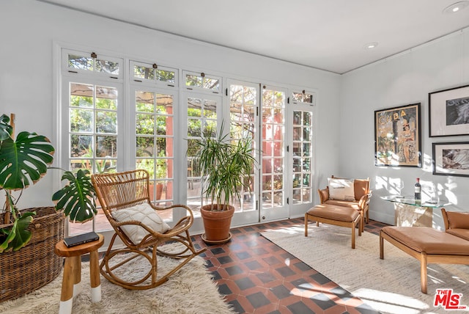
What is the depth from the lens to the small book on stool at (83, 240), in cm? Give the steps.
Edge pixels: (64, 244), (98, 234)
Actual size across the line of sight ≈ 28.6 cm
Size in pixels = √((98 - 64)² + (244 - 234)²) = 35 px
Focal length ≈ 230 px
Distance from the camera = focal length × actual size / size in pixels = 230 × 28.6 / 35 = 187.9 cm
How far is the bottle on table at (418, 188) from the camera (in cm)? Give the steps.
Edge pixels: (417, 177), (417, 202)
Actual size across the line of sight ≈ 34.6 cm
Size in pixels = 202 - 177 = 25 px
Distance from the camera = focal length × actual size / size in pixels = 230 × 34.6 / 25 = 318.3 cm
